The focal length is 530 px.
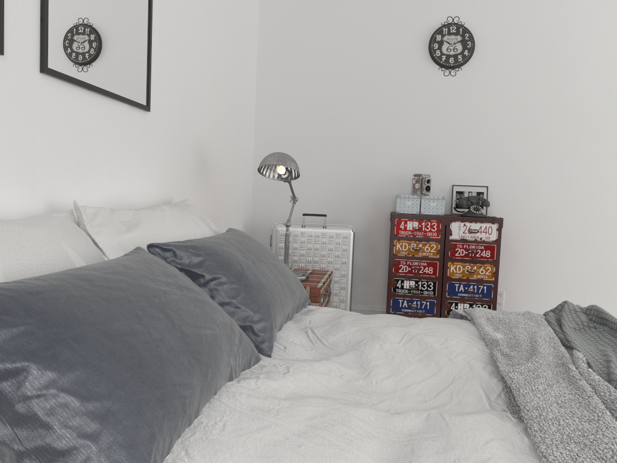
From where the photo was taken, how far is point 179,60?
260 cm

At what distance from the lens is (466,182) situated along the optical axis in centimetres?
392

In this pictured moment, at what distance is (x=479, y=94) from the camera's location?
387 cm

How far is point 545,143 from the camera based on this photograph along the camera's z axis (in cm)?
383

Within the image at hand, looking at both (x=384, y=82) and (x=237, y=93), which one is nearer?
(x=237, y=93)

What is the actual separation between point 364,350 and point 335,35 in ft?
9.68

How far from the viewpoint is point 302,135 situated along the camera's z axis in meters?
4.07

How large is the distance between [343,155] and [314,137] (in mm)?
264

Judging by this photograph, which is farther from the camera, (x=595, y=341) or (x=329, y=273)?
(x=329, y=273)

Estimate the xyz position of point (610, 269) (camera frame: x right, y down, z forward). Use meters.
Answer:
(2.16, 0.27, 3.82)

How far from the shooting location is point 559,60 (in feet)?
12.4

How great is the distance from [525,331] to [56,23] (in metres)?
1.88

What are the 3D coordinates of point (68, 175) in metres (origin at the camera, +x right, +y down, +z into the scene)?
(-0.78, -0.18, 1.74)

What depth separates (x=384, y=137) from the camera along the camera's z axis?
3985 millimetres

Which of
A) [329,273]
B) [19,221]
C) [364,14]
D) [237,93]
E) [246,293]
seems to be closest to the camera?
[19,221]

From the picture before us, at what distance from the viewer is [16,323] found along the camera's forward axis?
801mm

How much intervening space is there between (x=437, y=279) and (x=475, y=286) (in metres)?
0.26

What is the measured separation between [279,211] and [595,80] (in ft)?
8.02

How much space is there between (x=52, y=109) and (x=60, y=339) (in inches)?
41.6

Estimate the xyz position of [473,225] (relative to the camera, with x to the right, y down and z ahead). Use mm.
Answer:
(1132, -39, 3659)

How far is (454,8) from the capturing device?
3.86 metres

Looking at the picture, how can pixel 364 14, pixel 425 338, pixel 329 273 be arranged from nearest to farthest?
pixel 425 338 → pixel 329 273 → pixel 364 14

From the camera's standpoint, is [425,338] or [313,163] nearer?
[425,338]
